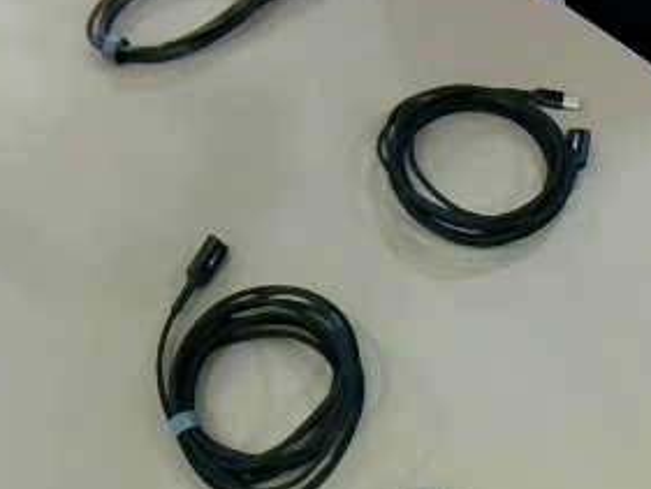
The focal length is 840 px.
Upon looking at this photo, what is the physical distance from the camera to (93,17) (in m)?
0.678

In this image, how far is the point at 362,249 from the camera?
571 millimetres

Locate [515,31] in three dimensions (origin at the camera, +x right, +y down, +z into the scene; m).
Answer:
(0.150, -0.177, 0.668)

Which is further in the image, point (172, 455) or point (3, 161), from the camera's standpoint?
point (3, 161)

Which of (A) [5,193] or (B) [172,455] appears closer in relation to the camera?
(B) [172,455]

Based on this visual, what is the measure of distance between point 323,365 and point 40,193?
0.254 meters

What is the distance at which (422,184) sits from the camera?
22.80 inches

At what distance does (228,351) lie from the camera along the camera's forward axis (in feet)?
1.769

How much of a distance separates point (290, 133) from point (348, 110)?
0.047 meters

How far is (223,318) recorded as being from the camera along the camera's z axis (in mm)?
535

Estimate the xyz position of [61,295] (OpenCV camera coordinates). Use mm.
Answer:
(-183, 31, 566)

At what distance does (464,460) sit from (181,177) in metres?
0.283

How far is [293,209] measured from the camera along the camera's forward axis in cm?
58.9

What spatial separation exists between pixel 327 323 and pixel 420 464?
0.106 meters

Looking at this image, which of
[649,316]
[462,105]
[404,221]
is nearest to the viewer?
[649,316]

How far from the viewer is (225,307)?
0.538 metres

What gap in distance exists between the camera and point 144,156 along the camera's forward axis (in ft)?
2.030
